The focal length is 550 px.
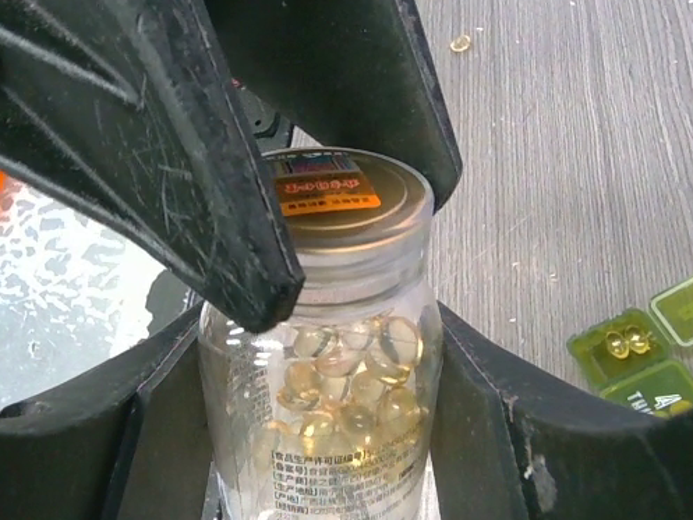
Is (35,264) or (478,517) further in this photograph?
(35,264)

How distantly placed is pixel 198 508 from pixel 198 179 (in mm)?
79

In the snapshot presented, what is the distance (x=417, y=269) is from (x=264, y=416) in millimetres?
39

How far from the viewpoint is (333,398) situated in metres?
0.100

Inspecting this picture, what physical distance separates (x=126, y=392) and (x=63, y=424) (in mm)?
18

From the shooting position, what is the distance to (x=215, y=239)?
0.243 ft

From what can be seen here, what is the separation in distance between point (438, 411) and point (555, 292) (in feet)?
0.717

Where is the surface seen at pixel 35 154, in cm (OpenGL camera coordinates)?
(-5.0, 1.7, -8.5)

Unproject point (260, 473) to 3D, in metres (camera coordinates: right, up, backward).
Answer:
(-0.017, -0.042, -0.108)

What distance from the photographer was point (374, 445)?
0.342ft

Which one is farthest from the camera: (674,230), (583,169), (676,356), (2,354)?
(2,354)

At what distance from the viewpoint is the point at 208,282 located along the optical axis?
79mm

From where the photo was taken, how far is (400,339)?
0.330 ft

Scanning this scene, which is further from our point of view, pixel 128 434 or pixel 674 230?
pixel 674 230

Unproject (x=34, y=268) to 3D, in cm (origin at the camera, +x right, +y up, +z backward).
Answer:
(-29.6, -0.8, -50.8)

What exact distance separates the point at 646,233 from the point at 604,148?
62 mm

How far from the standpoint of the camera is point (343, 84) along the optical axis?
10.4 centimetres

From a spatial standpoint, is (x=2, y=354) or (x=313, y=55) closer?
(x=313, y=55)

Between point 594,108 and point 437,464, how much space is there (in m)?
0.301

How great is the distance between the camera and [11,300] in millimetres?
502

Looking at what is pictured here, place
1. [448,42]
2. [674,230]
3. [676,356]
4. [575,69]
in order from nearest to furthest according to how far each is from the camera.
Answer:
[676,356], [674,230], [575,69], [448,42]

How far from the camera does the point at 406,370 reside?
10.3cm

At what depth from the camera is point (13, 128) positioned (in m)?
0.086
